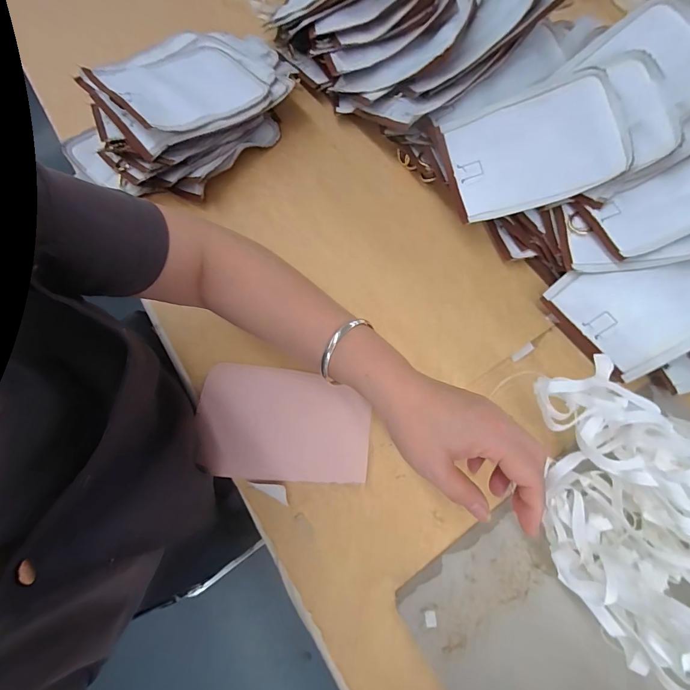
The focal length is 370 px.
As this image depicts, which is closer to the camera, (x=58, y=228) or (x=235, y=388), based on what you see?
(x=58, y=228)

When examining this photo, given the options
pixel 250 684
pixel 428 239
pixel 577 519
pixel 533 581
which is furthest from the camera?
pixel 250 684

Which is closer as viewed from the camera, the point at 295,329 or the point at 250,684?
the point at 295,329

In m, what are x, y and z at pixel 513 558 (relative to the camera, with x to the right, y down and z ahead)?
(0.158, 0.200, 0.347)

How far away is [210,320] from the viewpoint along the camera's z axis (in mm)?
418

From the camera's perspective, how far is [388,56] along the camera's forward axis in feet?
1.585

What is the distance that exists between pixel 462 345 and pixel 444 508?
0.579 feet

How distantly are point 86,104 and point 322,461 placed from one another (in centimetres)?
147.5

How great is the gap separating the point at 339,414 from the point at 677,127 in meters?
0.448

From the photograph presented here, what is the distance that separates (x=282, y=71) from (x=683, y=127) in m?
0.472

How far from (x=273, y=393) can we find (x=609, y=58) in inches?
19.83

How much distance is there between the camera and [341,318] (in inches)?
11.55

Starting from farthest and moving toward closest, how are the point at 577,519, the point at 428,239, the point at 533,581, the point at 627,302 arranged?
the point at 428,239 > the point at 627,302 > the point at 533,581 > the point at 577,519

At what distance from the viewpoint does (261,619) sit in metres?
1.014

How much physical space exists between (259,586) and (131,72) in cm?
118.7

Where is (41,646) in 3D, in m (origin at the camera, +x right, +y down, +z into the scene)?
(-0.145, 0.144, 0.177)

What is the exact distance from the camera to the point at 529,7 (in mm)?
404

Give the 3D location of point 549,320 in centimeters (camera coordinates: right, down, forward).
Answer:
(23.5, -2.9, 42.7)

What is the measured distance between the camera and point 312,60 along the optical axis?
1.741ft

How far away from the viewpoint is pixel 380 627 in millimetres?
326

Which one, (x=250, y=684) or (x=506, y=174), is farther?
(x=250, y=684)

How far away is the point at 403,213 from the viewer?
18.73 inches

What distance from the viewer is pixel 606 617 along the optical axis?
10.66 inches
